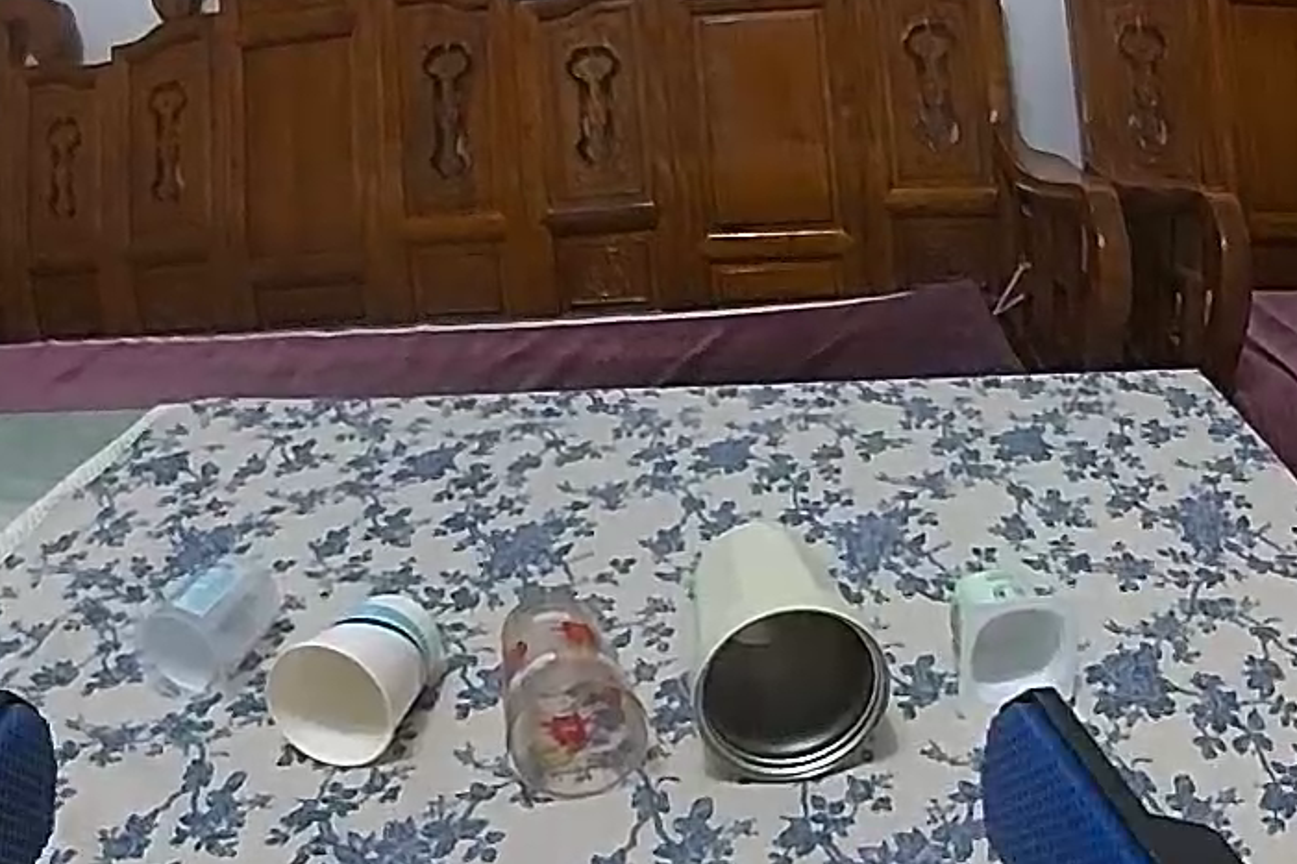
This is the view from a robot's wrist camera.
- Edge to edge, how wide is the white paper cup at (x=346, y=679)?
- 6 centimeters
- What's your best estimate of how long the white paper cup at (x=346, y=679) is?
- 10 centimeters
